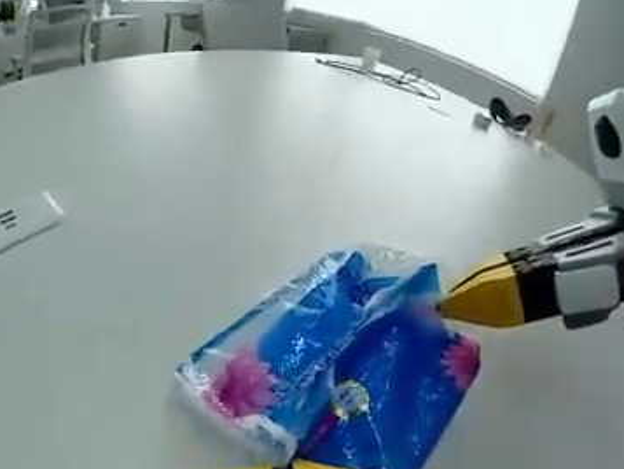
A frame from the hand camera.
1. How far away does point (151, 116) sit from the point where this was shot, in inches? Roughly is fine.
16 inches
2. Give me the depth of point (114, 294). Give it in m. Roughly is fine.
0.18 metres
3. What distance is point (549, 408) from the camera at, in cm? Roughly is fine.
18 centimetres
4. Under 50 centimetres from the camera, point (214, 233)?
yes
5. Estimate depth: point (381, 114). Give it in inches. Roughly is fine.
26 inches
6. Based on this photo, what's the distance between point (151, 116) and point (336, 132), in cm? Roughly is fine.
24 centimetres
